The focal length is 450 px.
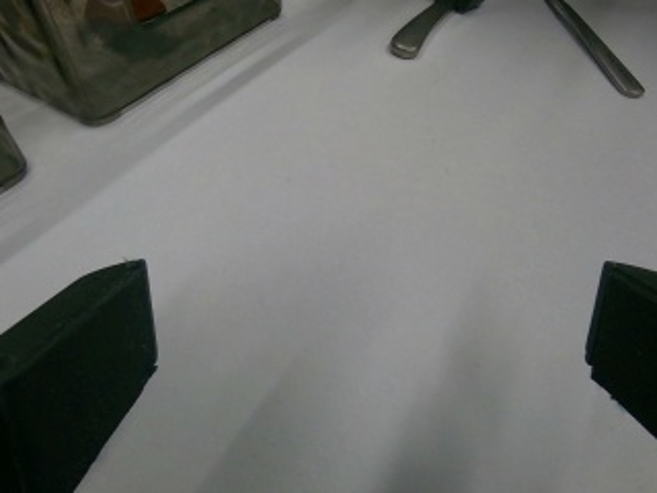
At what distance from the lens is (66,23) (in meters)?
0.171

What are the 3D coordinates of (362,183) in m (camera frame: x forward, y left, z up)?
(0.191, -0.015, 0.027)

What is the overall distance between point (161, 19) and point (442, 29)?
0.174 m

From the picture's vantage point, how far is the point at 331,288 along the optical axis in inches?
6.16

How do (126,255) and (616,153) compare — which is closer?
(126,255)

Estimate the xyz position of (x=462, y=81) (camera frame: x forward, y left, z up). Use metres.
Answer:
(0.247, -0.075, 0.092)

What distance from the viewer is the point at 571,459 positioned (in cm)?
12.4

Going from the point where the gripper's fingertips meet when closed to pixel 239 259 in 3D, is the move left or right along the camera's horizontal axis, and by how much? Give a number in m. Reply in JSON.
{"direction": "left", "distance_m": 0.042}

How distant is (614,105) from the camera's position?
0.240 metres

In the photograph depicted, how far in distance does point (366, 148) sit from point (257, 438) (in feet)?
0.437

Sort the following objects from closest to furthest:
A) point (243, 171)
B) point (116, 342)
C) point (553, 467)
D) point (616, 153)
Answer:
point (116, 342)
point (553, 467)
point (243, 171)
point (616, 153)

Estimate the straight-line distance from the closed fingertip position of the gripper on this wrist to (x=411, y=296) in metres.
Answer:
0.048

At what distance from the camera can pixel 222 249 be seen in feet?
0.540

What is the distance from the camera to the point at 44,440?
6.0 centimetres

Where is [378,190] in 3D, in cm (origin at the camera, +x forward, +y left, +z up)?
(18.9, -2.1, 2.4)

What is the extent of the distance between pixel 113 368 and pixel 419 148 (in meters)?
0.167

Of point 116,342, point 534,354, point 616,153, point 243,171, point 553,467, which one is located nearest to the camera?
point 116,342

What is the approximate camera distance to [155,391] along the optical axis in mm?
130

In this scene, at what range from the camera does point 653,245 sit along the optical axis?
17.7cm

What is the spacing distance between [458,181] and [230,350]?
4.72 inches

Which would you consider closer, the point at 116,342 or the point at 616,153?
the point at 116,342

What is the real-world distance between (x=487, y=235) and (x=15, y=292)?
171 mm

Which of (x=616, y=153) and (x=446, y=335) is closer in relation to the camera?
(x=446, y=335)

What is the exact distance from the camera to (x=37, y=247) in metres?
0.161

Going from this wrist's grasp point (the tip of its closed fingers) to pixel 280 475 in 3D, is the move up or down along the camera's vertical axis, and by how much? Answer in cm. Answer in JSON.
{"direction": "down", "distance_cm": 5.3}

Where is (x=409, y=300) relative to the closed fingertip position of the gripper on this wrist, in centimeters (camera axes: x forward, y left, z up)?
(4.1, -1.8, -1.1)

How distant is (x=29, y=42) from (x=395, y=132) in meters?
0.161
